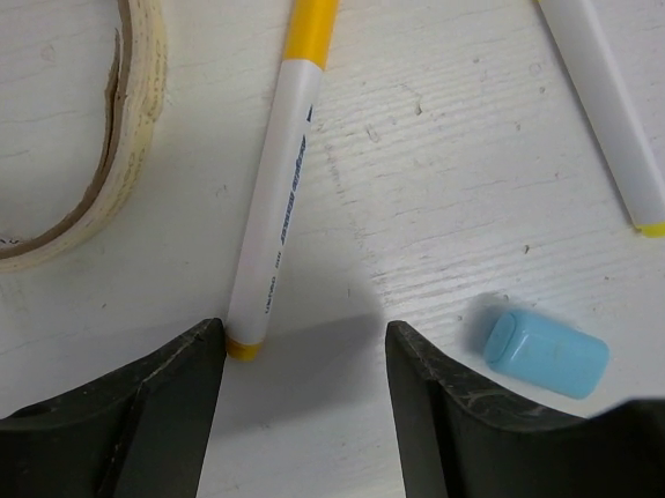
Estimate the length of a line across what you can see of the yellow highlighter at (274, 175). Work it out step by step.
Physical span ≈ 1.3 cm
Edges: (257, 172), (299, 181)
Apparent span = √((299 - 257)² + (181 - 172)²) = 43 px
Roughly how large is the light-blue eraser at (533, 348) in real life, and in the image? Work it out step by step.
Physical span ≈ 4.2 cm
Edges: (490, 334), (603, 372)
Apparent span = √((603 - 490)² + (372 - 334)²) = 119 px
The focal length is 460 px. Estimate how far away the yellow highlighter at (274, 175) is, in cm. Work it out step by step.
Depth = focal length × physical span / apparent span = 460 × 1.3 / 43 = 13.9 cm
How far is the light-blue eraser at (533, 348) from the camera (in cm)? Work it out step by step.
Depth = focal length × physical span / apparent span = 460 × 4.2 / 119 = 16.2 cm
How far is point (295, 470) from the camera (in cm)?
16.7
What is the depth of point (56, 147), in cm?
13.2
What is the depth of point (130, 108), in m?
0.117
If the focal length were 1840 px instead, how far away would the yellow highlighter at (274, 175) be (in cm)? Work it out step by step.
Depth = focal length × physical span / apparent span = 1840 × 1.3 / 43 = 55.6 cm
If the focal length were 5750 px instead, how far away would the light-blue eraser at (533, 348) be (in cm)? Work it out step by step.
Depth = focal length × physical span / apparent span = 5750 × 4.2 / 119 = 202.9 cm
